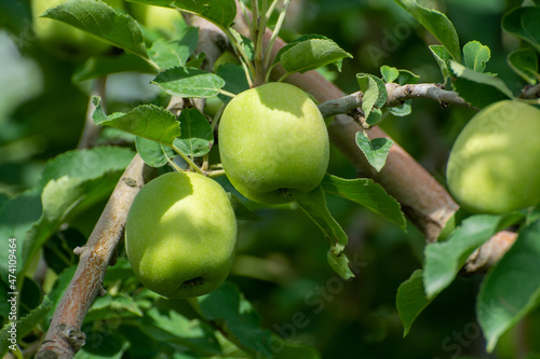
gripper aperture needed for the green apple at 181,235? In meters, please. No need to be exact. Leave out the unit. 0.07
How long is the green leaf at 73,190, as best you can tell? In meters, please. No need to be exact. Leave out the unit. 0.10
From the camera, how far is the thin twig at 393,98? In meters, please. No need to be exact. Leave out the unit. 0.51
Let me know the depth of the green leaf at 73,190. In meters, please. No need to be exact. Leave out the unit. 0.61
